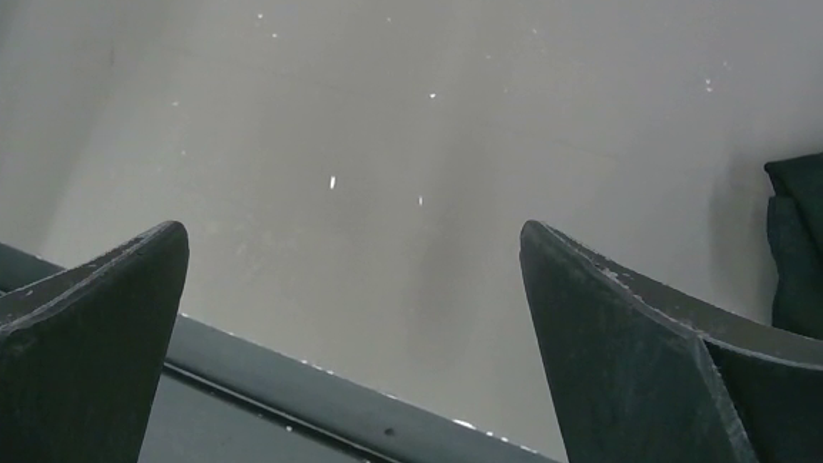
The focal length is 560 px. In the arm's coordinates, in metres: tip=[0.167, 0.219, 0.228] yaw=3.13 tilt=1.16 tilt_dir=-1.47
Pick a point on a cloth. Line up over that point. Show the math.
Cloth: pixel (796, 208)
Where the gripper would land: (442, 278)
Offset right in the image ≈ 0.181 m
Offset up in the image ≈ 0.029 m
Image right, in the arm's axes = (cos(yaw), sin(yaw)) = (cos(3.13), sin(3.13)) = (-1.000, 0.012)
Image up, in the arm's axes = (-sin(yaw), cos(yaw)) = (-0.012, -1.000)
Move = offset right * image right + offset up * image up = 0.181 * (-1.000, 0.012) + 0.029 * (-0.012, -1.000) = (-0.181, -0.027) m
New position = tip + move = (0.167, 0.219) + (-0.181, -0.027) = (-0.014, 0.192) m
Distance to move = sqrt((-0.181)^2 + (-0.027)^2) = 0.183 m
Lined up before moving (within 0.02 m)? 0.183 >= 0.02, so no
